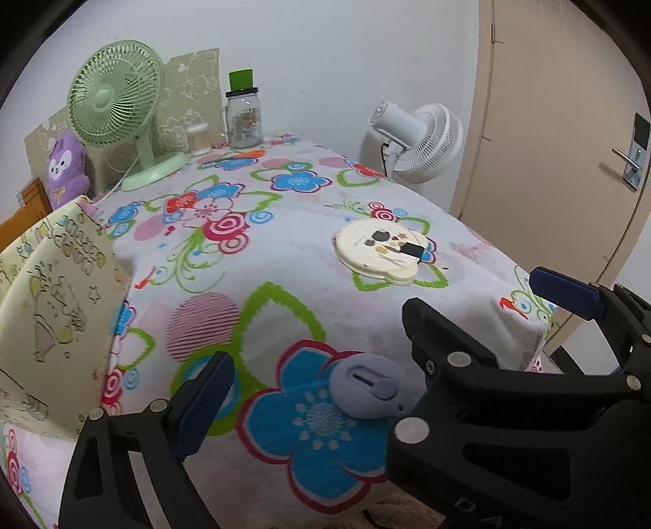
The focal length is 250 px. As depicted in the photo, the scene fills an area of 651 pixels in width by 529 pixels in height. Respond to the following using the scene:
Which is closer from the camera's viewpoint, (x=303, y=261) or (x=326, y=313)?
(x=326, y=313)

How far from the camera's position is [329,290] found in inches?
7.00

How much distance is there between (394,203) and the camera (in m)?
0.275

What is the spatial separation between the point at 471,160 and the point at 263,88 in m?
0.968

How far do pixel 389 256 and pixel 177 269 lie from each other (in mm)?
182

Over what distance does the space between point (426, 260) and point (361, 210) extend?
96mm

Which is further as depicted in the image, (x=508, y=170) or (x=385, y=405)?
(x=508, y=170)

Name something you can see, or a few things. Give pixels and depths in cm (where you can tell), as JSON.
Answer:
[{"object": "green fan", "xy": [118, 110]}, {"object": "glass jar", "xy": [243, 118]}, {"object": "desk", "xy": [285, 261], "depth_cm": 20.0}, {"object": "purple plush", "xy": [67, 169]}, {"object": "small grey-blue oval gadget", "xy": [368, 385], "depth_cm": 11.8}, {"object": "yellow patterned fabric bin", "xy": [53, 301]}]

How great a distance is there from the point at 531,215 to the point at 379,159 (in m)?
0.704

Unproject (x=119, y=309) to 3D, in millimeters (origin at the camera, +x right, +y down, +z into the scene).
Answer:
(-174, 21, 154)

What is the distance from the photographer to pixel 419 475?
40mm

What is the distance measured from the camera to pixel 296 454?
101 mm

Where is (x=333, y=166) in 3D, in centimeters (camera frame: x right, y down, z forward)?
(0.9, -18.7, 36.4)

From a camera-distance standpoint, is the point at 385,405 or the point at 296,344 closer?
the point at 385,405

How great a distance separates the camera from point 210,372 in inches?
3.57

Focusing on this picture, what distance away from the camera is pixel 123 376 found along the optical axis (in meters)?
0.119

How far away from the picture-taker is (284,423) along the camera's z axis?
112 mm

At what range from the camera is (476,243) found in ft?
0.738
